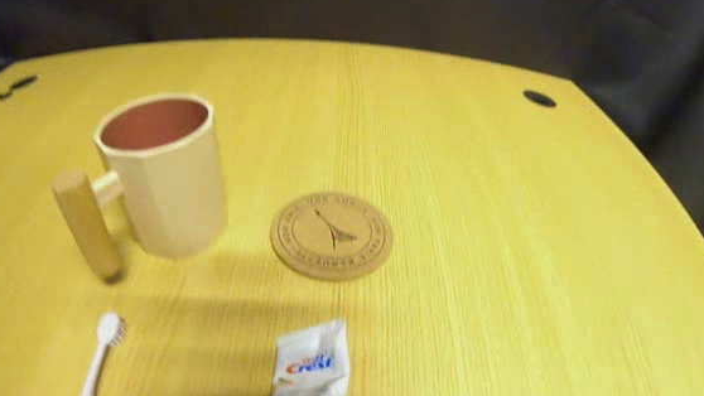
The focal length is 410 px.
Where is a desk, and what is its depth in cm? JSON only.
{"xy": [536, 286], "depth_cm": 26.3}
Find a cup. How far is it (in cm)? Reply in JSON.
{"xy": [163, 173], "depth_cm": 21.7}
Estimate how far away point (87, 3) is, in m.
0.488
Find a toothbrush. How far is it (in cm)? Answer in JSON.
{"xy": [92, 387], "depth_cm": 20.0}
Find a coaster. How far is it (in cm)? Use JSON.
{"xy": [333, 236], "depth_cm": 28.9}
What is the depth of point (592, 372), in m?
0.214
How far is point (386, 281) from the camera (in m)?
0.266
